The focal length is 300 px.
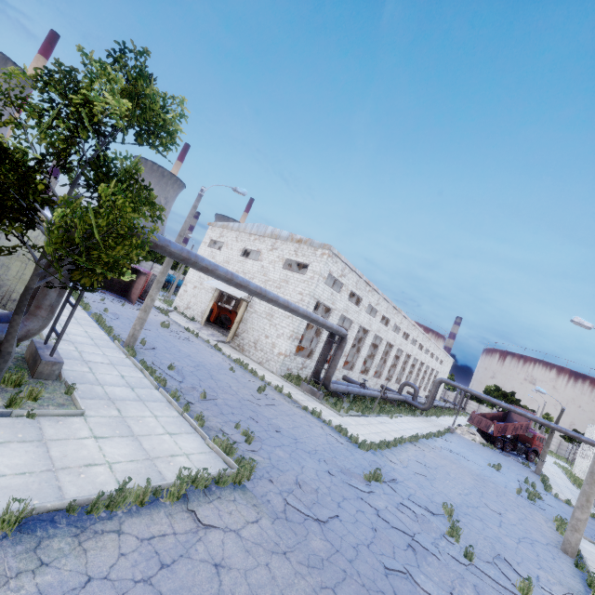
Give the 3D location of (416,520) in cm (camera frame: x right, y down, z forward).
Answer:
(403, 751, 1004)

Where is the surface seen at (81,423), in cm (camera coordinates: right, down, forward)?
(-545, 318, 751)

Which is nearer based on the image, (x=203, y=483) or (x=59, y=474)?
(x=59, y=474)

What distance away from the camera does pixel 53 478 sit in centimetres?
559

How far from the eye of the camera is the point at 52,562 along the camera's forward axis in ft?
13.9

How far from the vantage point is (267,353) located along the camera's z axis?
82.4 ft

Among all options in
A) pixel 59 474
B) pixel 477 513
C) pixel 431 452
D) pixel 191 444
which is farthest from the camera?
pixel 431 452

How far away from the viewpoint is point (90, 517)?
514cm

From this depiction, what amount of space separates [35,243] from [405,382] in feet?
125

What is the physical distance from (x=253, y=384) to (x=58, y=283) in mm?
11838

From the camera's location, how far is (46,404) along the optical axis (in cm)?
764

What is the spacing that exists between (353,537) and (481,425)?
36.8 meters

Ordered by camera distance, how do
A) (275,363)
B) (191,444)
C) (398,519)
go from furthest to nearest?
(275,363)
(398,519)
(191,444)

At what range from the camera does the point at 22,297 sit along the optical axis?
7125 mm

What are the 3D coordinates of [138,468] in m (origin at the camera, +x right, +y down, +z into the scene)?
(-3.64, 3.92, 6.83)

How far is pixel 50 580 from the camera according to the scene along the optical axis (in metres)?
4.01

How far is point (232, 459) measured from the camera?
8.78 metres

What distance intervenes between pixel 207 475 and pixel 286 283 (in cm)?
2011

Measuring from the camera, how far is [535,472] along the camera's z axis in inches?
1196

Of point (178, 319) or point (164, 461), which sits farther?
point (178, 319)

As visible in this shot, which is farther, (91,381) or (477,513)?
(477,513)

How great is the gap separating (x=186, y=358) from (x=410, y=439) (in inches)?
622

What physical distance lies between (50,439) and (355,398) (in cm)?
2335
